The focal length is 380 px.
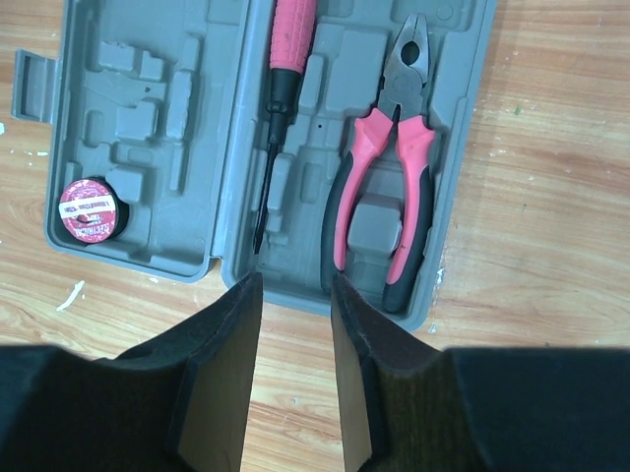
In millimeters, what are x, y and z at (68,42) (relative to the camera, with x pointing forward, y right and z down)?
(240, -155, -121)

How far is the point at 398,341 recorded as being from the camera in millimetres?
83

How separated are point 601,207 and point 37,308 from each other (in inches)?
15.09

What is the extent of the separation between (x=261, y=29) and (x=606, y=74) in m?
0.19

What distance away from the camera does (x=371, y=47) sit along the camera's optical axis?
0.680 ft

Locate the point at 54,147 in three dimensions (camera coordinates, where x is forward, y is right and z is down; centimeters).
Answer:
(24.5, -16.7, -5.5)

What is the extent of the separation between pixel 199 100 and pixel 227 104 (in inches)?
1.21

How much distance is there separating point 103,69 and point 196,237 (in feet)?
0.41

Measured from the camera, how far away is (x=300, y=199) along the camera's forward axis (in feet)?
0.76

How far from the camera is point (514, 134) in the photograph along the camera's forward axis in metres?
0.21

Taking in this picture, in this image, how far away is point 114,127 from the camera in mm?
252

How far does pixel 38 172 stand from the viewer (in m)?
0.28

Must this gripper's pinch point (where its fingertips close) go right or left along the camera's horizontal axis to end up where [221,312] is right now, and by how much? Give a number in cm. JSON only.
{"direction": "left", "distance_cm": 1.8}

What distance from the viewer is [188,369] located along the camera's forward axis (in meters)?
0.06

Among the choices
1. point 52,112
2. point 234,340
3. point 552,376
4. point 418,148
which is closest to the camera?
point 552,376

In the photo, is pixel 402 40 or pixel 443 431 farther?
pixel 402 40

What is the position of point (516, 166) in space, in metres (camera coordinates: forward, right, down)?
(0.215, 0.115, -0.038)

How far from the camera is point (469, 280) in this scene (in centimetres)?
22.5

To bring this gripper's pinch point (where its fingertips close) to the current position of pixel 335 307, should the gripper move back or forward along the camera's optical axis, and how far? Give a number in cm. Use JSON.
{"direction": "back", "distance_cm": 2.5}

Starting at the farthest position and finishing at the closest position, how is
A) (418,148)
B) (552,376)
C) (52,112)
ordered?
(52,112), (418,148), (552,376)

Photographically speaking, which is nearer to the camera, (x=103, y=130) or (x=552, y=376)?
(x=552, y=376)

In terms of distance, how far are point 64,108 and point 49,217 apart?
72 mm

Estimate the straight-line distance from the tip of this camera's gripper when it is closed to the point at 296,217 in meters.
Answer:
0.09

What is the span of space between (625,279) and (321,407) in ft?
0.63

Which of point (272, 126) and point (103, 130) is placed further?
point (103, 130)

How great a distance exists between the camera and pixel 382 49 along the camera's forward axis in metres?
0.21

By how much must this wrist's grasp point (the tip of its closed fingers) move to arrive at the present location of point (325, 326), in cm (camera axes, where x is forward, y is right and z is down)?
(9.6, 1.5, 4.0)
